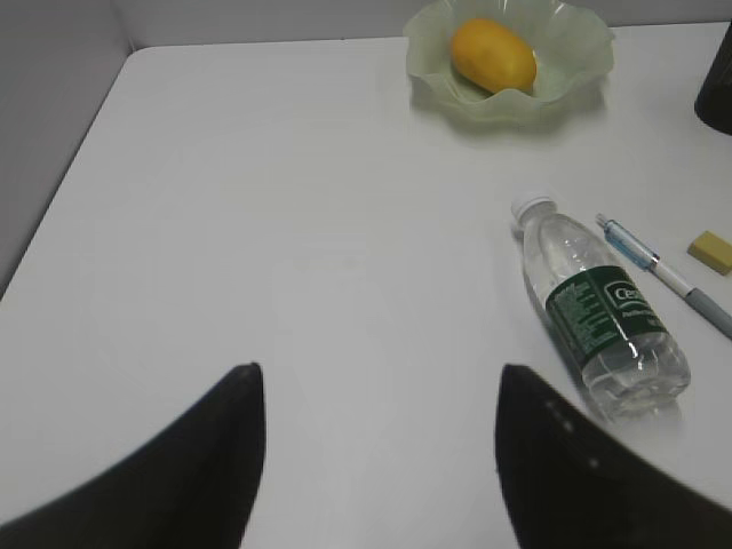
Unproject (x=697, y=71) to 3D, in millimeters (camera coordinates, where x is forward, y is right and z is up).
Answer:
(610, 356, 197)

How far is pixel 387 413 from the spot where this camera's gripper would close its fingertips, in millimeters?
260

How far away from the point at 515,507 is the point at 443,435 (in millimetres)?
262

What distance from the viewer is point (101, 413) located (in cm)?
37.9

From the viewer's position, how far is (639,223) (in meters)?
0.47

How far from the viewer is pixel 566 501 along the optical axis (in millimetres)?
82

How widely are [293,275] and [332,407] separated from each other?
12.0 centimetres

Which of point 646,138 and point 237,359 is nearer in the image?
point 237,359

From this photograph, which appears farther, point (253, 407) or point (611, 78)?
point (611, 78)

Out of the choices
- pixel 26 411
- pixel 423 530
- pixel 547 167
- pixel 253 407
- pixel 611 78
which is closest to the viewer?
pixel 253 407

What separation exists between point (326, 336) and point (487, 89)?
327 mm

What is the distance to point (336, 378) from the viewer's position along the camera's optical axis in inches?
15.30

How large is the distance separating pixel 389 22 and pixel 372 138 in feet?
0.67

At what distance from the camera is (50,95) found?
528 millimetres

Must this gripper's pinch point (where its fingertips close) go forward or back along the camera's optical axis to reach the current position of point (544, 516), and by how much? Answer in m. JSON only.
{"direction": "back", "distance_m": 0.029}

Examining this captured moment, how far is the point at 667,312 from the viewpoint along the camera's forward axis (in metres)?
0.41

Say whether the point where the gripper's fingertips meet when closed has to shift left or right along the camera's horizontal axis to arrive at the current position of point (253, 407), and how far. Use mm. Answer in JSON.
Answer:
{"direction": "left", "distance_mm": 24}

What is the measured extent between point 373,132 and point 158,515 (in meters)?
0.53

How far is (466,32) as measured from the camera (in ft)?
1.94

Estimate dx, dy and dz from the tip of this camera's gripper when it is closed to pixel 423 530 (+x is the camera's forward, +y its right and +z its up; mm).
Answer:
(203, 31, -125)

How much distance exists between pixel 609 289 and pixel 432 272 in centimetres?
13.3

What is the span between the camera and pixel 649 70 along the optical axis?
61.6cm

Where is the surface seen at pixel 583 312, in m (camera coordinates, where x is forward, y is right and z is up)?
(0.360, 0.139, -0.037)

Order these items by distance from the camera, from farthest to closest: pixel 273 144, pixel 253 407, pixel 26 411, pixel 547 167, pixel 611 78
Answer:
pixel 611 78 > pixel 273 144 > pixel 547 167 > pixel 26 411 > pixel 253 407

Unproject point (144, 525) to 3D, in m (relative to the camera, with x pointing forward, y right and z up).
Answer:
(0.065, -0.025, -0.031)

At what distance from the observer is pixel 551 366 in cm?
38.7

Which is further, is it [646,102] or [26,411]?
[646,102]
